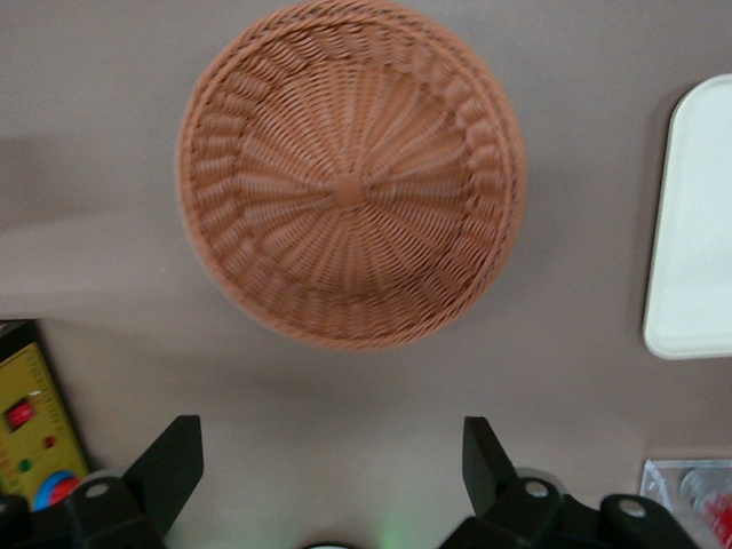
less depth (point 637,523 vs point 152,328) = point 637,523
less depth (point 432,112 vs point 708,388) = point 432,112
less depth (point 565,478 vs point 302,95) = point 302,95
point 319,442 z-depth (centimeters) = 54.6
